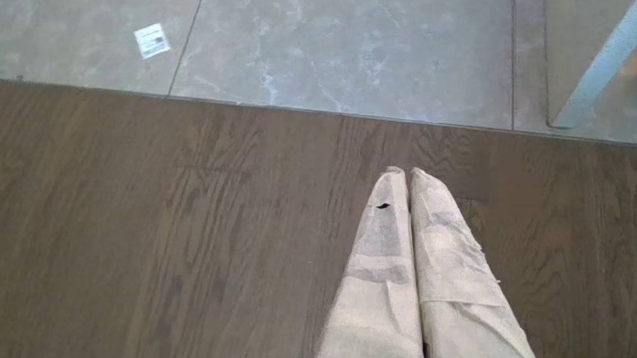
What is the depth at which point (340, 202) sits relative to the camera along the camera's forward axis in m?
0.76

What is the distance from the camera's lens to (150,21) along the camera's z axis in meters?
0.96

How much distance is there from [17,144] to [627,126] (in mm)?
1079

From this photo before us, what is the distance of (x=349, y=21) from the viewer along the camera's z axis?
0.92 meters

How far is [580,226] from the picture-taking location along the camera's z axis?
695 mm

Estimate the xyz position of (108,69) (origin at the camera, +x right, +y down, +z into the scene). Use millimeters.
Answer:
(-395, -205, 920)

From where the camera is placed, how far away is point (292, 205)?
0.76 meters

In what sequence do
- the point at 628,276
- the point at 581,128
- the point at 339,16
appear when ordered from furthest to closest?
the point at 339,16 → the point at 581,128 → the point at 628,276

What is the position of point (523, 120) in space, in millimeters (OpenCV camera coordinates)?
(363, -104, 785)

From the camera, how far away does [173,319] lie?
70.4 centimetres

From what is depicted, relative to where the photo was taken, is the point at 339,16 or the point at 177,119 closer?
the point at 177,119

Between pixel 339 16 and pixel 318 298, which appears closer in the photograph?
pixel 318 298

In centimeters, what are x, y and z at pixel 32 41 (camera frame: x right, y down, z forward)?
(-55.6, -26.8, 96.8)

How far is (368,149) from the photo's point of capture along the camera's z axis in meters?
0.79

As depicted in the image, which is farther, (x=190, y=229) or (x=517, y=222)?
(x=190, y=229)

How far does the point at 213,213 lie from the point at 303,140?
0.645ft

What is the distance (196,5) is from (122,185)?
0.41 meters

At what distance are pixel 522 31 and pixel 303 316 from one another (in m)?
0.67

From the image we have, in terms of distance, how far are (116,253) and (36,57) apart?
456 millimetres

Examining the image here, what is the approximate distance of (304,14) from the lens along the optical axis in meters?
0.94

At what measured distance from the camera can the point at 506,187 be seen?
2.413ft

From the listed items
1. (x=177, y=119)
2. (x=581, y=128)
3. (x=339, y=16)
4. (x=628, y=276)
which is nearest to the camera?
(x=628, y=276)

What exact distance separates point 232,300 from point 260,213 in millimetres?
146
